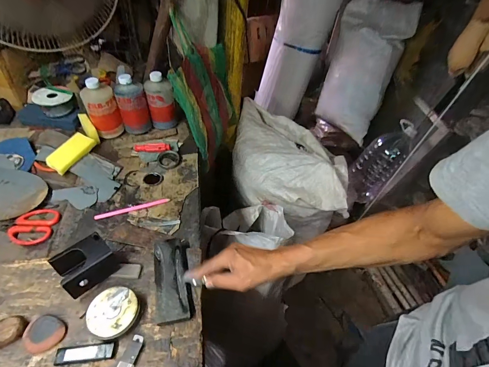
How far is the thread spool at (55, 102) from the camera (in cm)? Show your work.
Edge pixels: (32, 102), (74, 102)
Actual size parallel to the image plane ≈ 11.2 cm
Size in pixels = 74 - 32 = 42 px
Focal length ≈ 290 px
Depth = focal length × actual size / size in pixels = 290 × 11.2 / 42 = 77.3 cm
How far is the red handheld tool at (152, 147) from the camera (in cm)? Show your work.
Edge pixels: (133, 147), (171, 147)
Actual size parallel to the image plane ≈ 9.8 cm
Size in pixels = 171 - 133 = 38 px
Depth = focal length × actual size / size in pixels = 290 × 9.8 / 38 = 74.8 cm
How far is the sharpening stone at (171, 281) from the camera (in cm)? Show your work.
Edge pixels: (172, 238), (175, 322)
Actual size parallel to the image plane ≈ 14.5 cm
Size in pixels = √((175 - 172)² + (322 - 238)²) = 84 px
Depth = focal length × actual size / size in pixels = 290 × 14.5 / 84 = 50.1 cm
